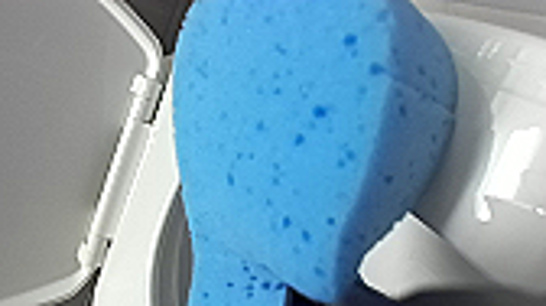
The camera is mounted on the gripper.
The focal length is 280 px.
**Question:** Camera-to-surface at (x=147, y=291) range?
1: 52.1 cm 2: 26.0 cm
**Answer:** 2

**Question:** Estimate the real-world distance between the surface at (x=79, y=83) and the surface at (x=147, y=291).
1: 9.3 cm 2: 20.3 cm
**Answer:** 2

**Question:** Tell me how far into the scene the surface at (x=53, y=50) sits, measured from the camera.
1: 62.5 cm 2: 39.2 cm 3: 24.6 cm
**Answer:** 3

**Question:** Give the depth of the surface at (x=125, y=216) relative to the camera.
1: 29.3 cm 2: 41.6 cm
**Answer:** 1

